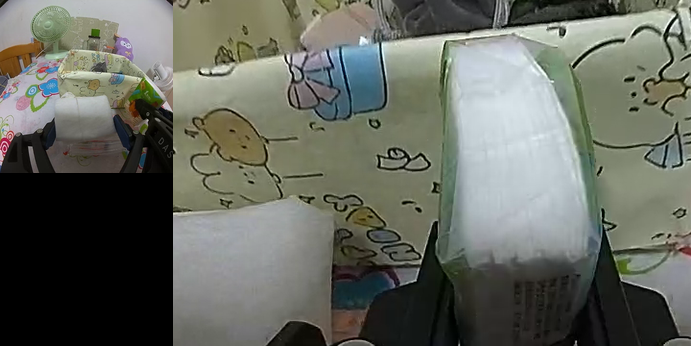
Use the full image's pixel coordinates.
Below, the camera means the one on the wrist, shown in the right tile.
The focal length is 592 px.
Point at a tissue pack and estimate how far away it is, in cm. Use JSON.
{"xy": [514, 178], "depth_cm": 8.8}
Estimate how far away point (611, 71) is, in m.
0.14
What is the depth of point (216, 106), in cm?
15.0
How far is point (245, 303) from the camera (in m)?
0.13
